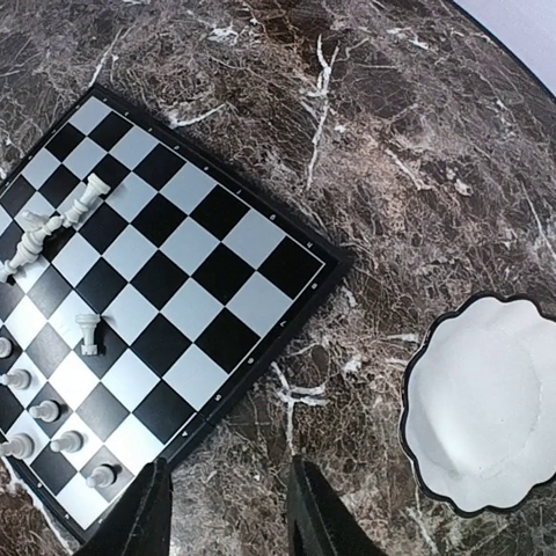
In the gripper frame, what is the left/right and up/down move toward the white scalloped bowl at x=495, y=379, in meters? 0.18 meters to the right and 0.07 meters down
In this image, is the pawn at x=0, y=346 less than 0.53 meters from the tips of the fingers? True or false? true
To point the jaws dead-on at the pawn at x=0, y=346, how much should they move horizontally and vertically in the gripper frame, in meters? 0.18 meters to the left and 0.08 meters down
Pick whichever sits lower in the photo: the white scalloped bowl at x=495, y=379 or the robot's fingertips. the robot's fingertips
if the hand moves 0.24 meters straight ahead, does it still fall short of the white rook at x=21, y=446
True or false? false
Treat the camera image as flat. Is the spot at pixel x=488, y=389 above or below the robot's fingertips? above
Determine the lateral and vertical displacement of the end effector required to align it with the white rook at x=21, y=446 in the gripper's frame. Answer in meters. 0.15 meters to the left and 0.13 meters down
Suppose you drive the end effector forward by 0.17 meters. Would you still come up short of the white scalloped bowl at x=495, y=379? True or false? false
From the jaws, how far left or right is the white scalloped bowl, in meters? 0.18 meters to the right
